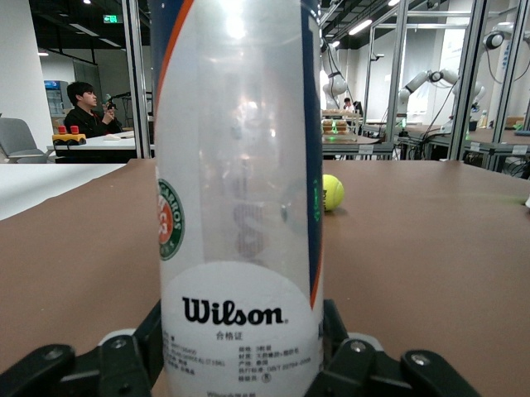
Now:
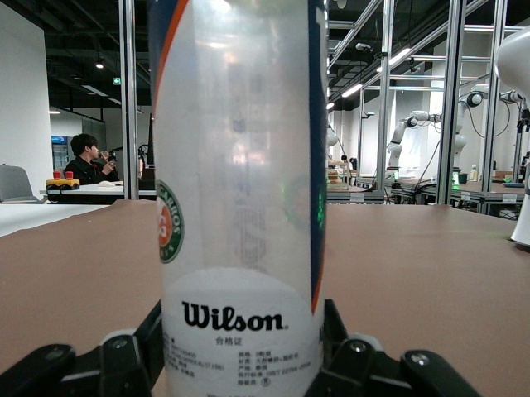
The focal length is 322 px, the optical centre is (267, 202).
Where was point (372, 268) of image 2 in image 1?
[394, 240]
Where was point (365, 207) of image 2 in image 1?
[375, 163]
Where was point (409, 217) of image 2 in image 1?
[422, 176]
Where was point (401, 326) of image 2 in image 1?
[429, 305]
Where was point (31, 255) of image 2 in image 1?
[71, 230]
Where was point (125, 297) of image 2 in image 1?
hidden
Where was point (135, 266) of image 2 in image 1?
hidden
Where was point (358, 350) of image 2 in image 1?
on the gripper
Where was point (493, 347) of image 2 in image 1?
[512, 326]
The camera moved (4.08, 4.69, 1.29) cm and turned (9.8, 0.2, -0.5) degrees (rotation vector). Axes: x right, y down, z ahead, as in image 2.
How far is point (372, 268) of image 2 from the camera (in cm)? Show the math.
Match in image 1: (394, 240)
Lens distortion: small
With the camera's turn undone = (394, 240) rotated by (-9.8, -0.2, 0.5) degrees = (397, 299)
Shift in y = 299 - 268 = 31 px
Pixels from centre = 299 - 202 = 97 px
Depth = (focal length * move down - pixels from centre * move ahead) / shift = (322 * 4.69 - 97 * 1.29) / 31 = (1510.18 - 125.13) / 31 = 1385.05 / 31 = 44.7 cm
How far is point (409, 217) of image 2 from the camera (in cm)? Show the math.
Match in image 1: (422, 176)
Lens distortion: small
With the camera's turn undone = (422, 176) rotated by (-9.8, -0.2, 0.5) degrees = (421, 233)
Shift in y = 233 - 217 = 16 px
Pixels from centre = 233 - 202 = 31 px
Depth = (focal length * move down - pixels from centre * move ahead) / shift = (322 * 4.69 - 31 * 1.29) / 16 = (1510.18 - 39.99) / 16 = 1470.19 / 16 = 91.9 cm
